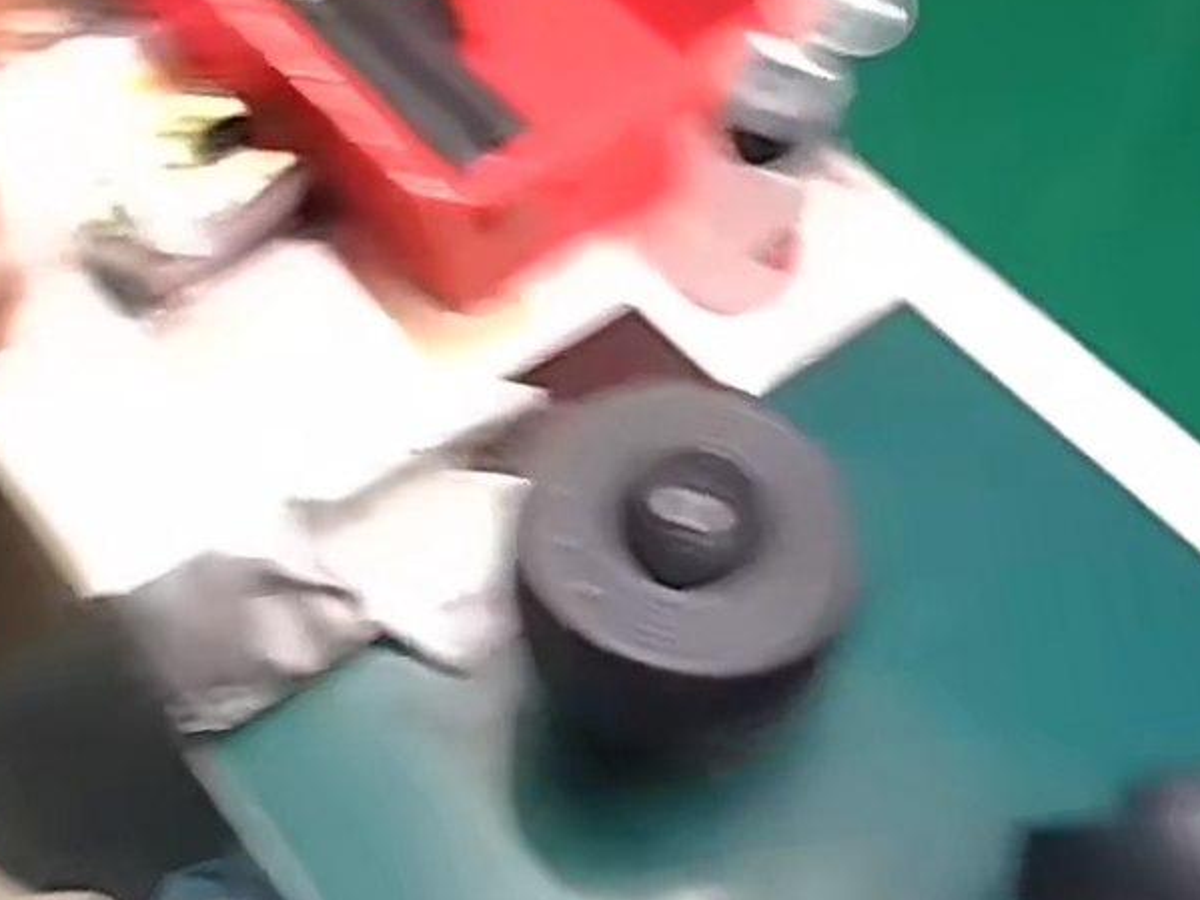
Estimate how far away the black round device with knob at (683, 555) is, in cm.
49.8
